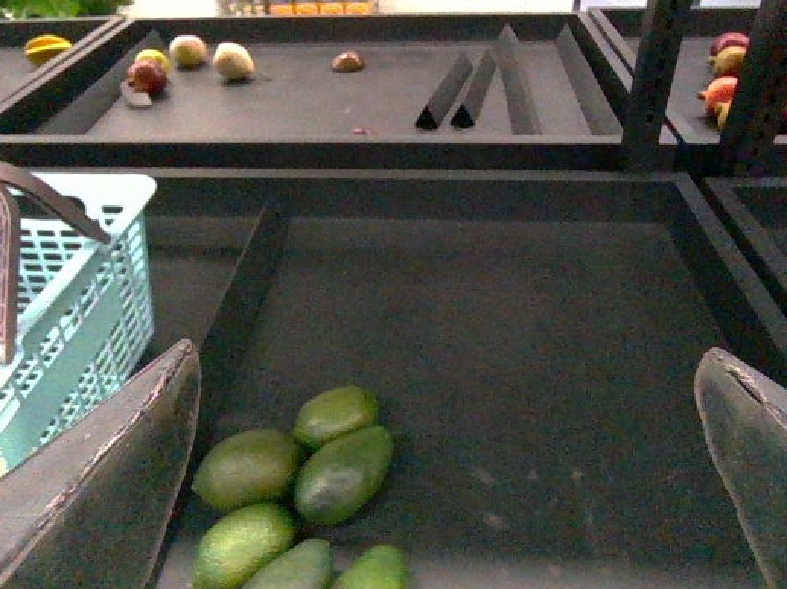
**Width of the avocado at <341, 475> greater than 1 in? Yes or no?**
Yes

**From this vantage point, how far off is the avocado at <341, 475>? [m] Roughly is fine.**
0.50 m

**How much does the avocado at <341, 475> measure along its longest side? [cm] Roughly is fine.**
10 cm

